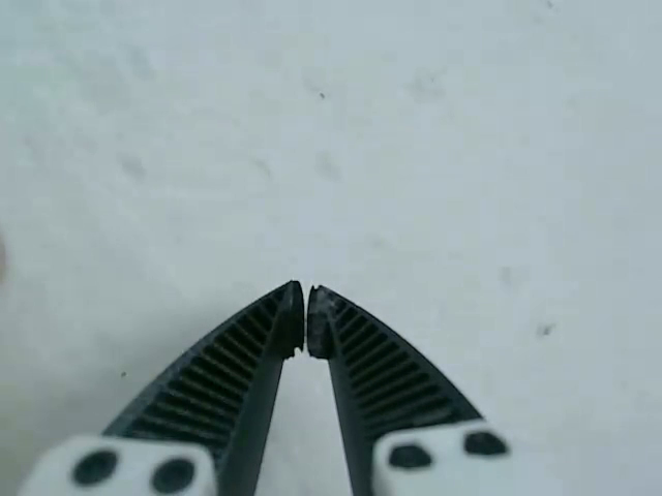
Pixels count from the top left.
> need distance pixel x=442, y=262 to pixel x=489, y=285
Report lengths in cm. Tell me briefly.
The vector from pixel x=442, y=262 to pixel x=489, y=285 has a length of 2.0 cm.
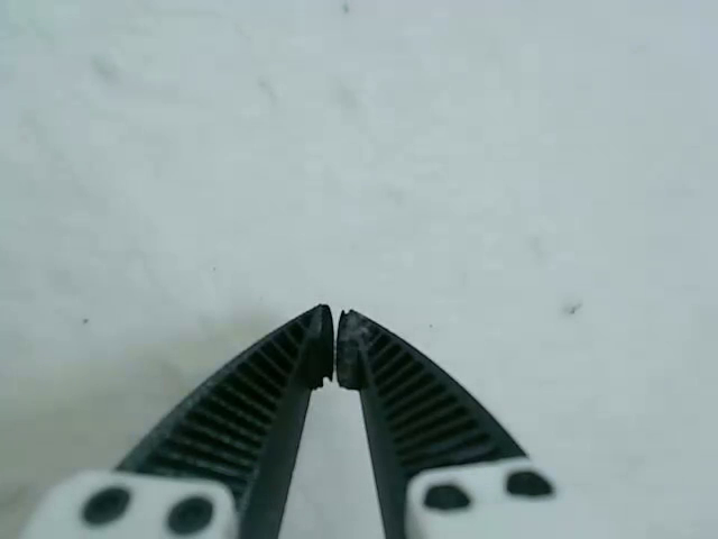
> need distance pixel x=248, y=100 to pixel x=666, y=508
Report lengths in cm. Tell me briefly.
The vector from pixel x=248, y=100 to pixel x=666, y=508 has a length of 19.3 cm.
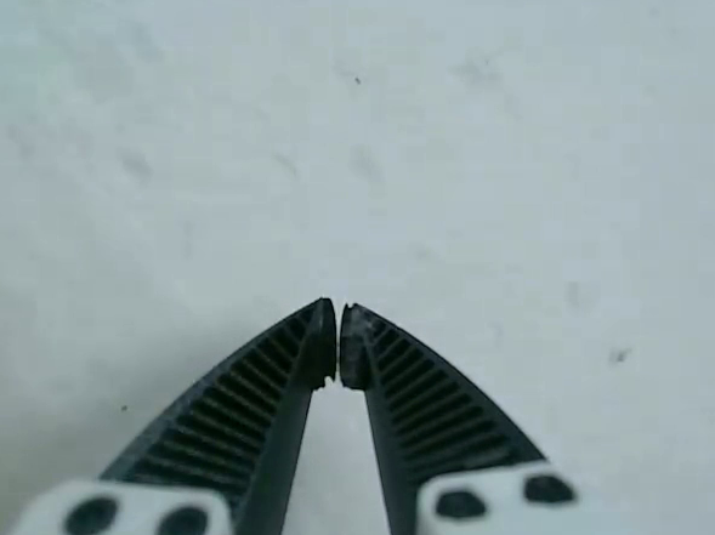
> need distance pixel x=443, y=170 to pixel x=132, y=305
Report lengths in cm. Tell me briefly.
The vector from pixel x=443, y=170 to pixel x=132, y=305 has a length of 10.1 cm.
